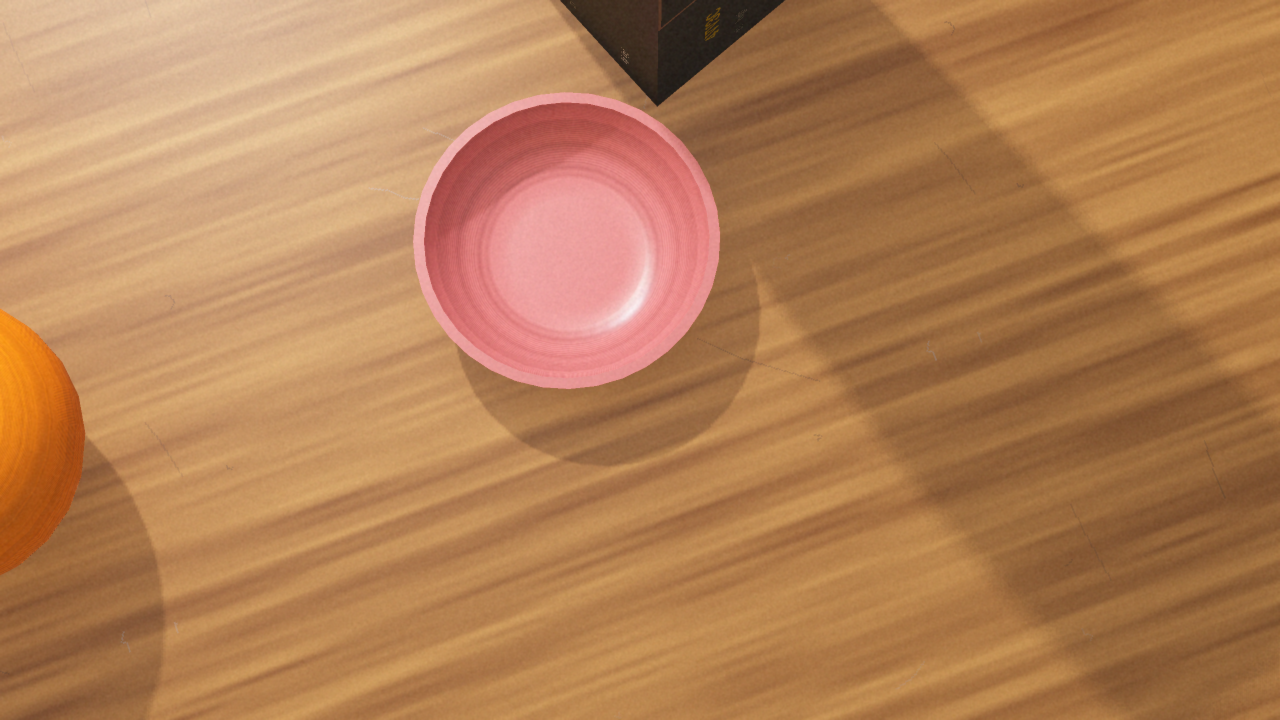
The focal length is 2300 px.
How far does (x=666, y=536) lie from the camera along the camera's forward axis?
2.120ft

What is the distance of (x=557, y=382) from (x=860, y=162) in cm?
11.3

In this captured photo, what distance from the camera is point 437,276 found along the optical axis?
64.6 cm

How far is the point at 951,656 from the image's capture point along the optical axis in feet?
2.10

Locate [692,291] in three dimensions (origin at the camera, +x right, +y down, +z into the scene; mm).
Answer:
(15, -19, 644)

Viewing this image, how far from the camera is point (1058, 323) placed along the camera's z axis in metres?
0.66

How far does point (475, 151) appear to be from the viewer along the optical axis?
0.65 metres

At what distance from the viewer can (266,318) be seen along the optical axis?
0.66m

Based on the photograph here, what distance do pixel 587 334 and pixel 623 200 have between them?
4.1 centimetres

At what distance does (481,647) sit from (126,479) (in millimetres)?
111

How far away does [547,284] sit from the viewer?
65.7 cm

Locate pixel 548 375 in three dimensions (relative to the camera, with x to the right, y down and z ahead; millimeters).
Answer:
(-25, 4, 637)

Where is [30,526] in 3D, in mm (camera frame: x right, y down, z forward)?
(-159, 43, 600)

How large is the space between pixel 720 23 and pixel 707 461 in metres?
0.12

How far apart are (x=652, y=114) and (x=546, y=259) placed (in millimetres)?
54

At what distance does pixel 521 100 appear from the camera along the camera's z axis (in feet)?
2.14

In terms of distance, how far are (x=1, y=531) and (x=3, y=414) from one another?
0.101 ft

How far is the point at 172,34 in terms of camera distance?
0.68 metres
